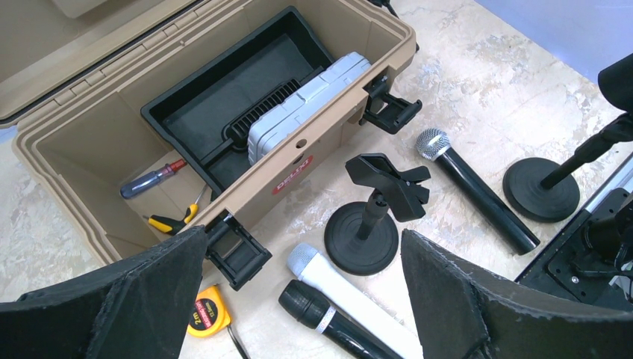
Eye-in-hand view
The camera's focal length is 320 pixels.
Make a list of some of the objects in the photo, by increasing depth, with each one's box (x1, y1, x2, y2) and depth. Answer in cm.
- beige toolbox: [0, 0, 416, 289]; 36.9 cm
- grey plastic case: [248, 52, 371, 165]; 37.6 cm
- black microphone: [278, 280, 401, 359]; 40.8 cm
- yellow tape measure: [187, 286, 231, 337]; 42.2 cm
- white microphone: [287, 243, 422, 359]; 42.3 cm
- black microphone stand: [325, 153, 430, 275]; 46.4 cm
- screwdriver: [143, 185, 208, 236]; 46.6 cm
- black plastic tray: [141, 7, 334, 195]; 47.9 cm
- screwdriver: [120, 159, 187, 199]; 48.6 cm
- black microphone stand: [503, 112, 633, 222]; 49.6 cm
- black microphone: [416, 129, 540, 255]; 50.1 cm

